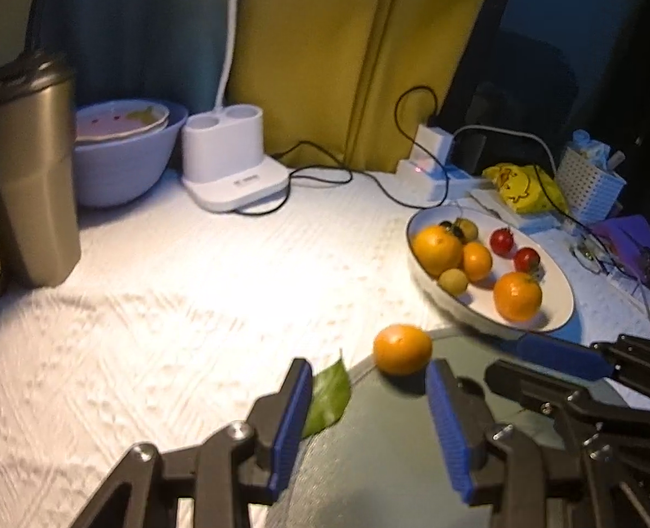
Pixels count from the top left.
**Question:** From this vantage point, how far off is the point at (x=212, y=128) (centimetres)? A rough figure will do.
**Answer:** 30

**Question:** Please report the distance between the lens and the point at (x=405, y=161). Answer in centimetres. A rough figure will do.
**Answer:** 43

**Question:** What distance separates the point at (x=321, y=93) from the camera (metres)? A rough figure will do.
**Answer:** 0.35

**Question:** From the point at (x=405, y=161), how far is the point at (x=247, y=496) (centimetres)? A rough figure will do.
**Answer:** 44

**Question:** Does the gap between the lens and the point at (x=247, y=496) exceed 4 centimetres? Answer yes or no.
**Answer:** Yes

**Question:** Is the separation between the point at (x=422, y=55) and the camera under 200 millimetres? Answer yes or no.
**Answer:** No

